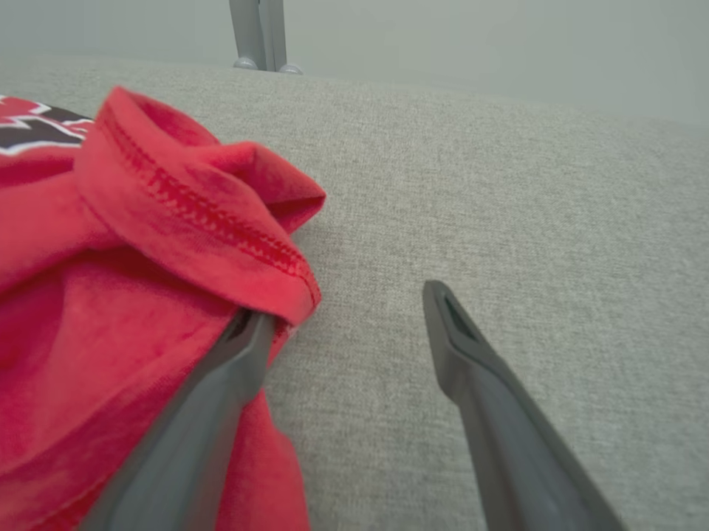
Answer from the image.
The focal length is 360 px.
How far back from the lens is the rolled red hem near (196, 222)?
About 8.2 centimeters.

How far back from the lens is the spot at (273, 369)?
About 11.1 centimeters.

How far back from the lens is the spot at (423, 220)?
About 15.8 centimeters.

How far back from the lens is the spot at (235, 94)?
About 21.9 centimeters.

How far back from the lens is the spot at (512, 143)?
About 20.7 centimeters.

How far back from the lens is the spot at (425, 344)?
About 12.2 centimeters.

